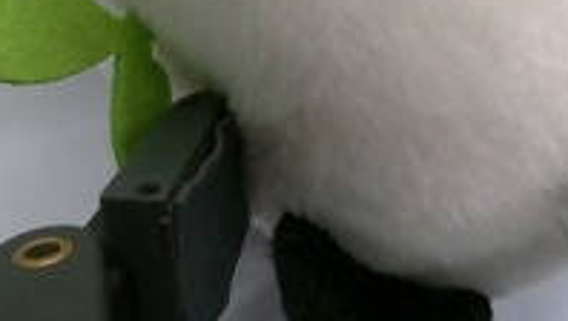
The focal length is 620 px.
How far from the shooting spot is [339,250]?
0.366 feet

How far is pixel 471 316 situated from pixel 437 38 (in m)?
0.049

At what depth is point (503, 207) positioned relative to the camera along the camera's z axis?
0.100m

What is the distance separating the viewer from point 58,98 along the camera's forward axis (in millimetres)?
154

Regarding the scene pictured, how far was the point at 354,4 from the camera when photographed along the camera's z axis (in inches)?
3.55

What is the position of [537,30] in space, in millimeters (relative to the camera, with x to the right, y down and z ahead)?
(39, -20, 90)

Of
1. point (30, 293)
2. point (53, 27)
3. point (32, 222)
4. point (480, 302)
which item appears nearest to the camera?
point (30, 293)

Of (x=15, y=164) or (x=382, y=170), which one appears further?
(x=15, y=164)

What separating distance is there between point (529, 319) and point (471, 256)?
59 millimetres

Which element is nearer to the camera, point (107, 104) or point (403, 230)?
point (403, 230)

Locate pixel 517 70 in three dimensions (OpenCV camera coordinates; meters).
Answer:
(0.036, -0.014, 0.091)

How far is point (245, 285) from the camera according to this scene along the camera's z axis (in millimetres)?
139

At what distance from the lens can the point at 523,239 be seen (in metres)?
0.103

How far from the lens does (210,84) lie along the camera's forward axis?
0.093 metres

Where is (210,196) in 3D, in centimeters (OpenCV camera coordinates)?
(-0.9, 0.4, 8.1)

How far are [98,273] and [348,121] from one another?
0.151 feet

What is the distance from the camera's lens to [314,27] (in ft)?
0.307

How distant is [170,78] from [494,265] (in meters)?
0.062

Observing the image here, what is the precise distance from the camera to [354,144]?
0.100 meters

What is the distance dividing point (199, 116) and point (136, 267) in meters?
0.024

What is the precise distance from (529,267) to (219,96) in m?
0.062

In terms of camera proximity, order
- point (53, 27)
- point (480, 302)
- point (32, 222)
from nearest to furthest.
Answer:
point (53, 27)
point (480, 302)
point (32, 222)

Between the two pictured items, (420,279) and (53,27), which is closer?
(53,27)
